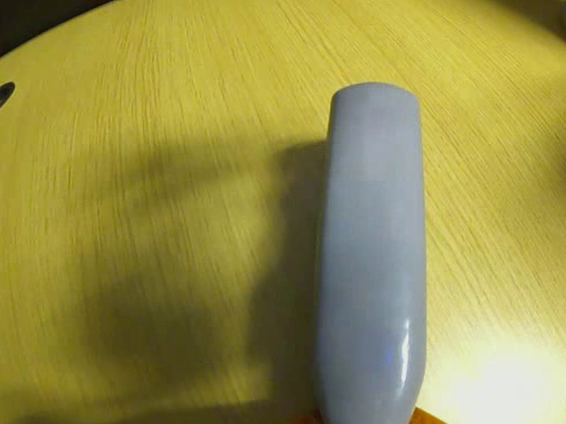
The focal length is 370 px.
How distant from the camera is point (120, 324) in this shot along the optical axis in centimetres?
13.1

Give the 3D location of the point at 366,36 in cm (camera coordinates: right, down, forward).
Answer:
(4.4, -12.6, 19.9)

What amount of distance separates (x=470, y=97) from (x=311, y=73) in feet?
0.291

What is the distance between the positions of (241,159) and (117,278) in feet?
0.257

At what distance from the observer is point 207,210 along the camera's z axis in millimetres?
150

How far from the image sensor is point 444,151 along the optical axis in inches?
6.26

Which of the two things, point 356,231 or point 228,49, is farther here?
point 228,49

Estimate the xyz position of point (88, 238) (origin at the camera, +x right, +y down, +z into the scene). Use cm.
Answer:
(-8.9, 1.0, 14.9)

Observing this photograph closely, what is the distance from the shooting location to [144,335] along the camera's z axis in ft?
0.422

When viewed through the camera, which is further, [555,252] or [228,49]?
[228,49]

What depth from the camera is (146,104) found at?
0.599 ft

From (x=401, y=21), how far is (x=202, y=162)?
17.1 cm

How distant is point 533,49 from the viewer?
201 millimetres

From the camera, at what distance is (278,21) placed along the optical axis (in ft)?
0.687

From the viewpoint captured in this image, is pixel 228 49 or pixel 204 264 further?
pixel 228 49

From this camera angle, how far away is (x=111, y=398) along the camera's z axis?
11.7 cm

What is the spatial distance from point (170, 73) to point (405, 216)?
0.535 ft

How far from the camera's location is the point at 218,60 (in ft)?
0.639

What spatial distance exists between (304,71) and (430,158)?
87 millimetres

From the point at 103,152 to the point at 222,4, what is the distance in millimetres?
152

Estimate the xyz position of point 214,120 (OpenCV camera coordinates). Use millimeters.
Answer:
(-35, -51, 173)
